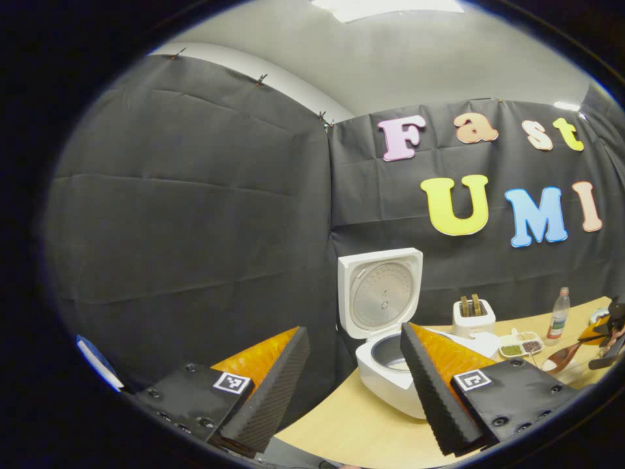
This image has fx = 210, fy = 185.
how far apart pixel column 355, row 129 and the toaster at column 474, row 322
(Unit: centimeters) Reply in plain English. -> Estimated: 138.5 cm.
I want to know how far pixel column 319, row 107 is from the camera. (Unit: centimeters) Reply in plain English. -> It's 228.4 cm away.
Which is at a greater distance from the camera, the toaster at column 474, row 322 or pixel column 233, row 213? Reply in plain English. -> Looks like pixel column 233, row 213.
Tell me the distance from the viewpoint to pixel column 355, row 129. (Unit: centimeters) Reply in plain English. -> The depth is 122.0 cm.
